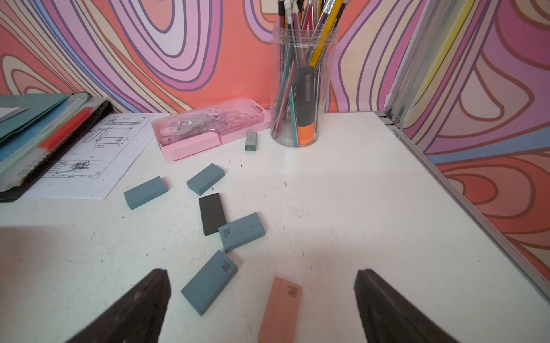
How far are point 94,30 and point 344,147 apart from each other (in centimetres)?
47.1

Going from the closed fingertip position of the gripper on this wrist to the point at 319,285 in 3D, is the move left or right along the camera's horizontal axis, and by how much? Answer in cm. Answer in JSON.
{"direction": "right", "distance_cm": 4.9}

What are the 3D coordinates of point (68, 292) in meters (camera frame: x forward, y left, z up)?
(0.173, 0.178, -0.103)

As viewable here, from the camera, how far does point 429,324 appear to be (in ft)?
0.202

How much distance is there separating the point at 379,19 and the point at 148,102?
470mm

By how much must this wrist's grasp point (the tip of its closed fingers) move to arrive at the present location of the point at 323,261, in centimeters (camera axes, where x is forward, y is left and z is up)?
(9.9, -5.8, -3.5)

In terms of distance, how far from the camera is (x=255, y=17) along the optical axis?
333mm

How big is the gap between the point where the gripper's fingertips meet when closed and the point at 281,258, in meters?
0.107

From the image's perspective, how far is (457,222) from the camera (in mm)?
228

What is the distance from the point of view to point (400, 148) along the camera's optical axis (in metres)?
0.330

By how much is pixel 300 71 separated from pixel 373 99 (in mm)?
256

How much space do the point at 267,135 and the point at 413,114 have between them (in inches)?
12.44

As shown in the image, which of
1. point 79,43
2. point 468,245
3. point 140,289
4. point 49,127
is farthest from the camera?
point 79,43

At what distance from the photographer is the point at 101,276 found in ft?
0.601

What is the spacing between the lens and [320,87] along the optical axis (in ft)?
0.914

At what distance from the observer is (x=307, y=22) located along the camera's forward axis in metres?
0.229

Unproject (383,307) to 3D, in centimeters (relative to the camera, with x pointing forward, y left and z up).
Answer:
(7.5, -4.6, -5.0)

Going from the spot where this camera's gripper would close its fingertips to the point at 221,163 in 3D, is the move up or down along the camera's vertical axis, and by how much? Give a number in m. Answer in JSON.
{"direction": "up", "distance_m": 0.062}

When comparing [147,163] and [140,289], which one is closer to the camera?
[140,289]

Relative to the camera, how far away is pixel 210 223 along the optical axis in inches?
8.48

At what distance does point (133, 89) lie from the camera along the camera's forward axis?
0.391 meters

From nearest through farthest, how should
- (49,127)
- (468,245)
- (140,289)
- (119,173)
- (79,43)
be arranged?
(140,289) → (468,245) → (119,173) → (49,127) → (79,43)

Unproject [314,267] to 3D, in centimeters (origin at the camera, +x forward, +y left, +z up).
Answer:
(19.0, -4.8, -8.9)

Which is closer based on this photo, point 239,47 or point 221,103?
point 239,47

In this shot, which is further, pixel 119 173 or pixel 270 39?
pixel 270 39

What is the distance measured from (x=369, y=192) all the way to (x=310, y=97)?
14.9 cm

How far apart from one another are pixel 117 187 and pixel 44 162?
12.9cm
